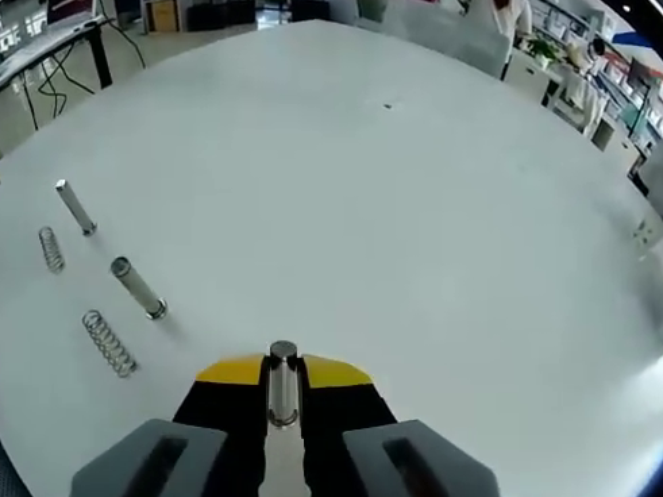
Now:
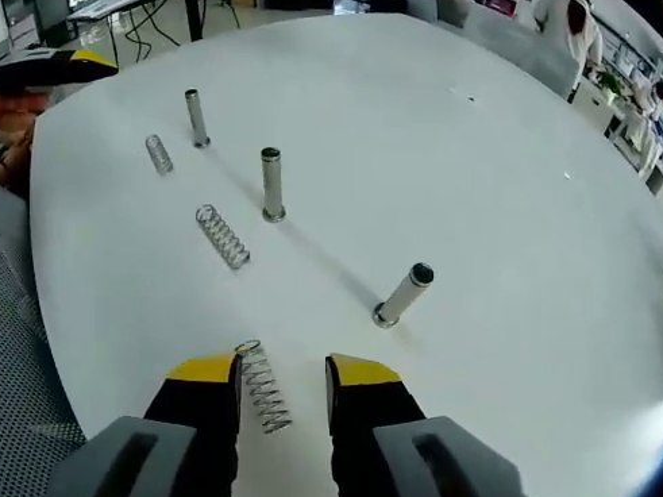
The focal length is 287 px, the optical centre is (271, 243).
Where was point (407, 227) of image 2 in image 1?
[306, 302]
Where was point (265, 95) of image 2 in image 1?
[158, 151]
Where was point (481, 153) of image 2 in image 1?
[406, 172]
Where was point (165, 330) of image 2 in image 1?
[76, 443]
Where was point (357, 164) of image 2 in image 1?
[249, 227]
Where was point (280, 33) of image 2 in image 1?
[185, 67]
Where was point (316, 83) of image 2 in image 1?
[215, 124]
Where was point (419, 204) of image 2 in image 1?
[323, 266]
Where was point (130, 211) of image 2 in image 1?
[32, 317]
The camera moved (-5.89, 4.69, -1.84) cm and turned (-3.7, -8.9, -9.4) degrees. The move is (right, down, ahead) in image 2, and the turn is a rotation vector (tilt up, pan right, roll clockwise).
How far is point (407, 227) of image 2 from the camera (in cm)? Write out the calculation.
Same point in image 1: (306, 302)
Lens distortion: too large to triangulate
Depth ≈ 20.8 cm
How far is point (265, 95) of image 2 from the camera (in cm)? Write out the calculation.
Same point in image 1: (158, 151)
Lens distortion: too large to triangulate
Depth ≈ 35.2 cm
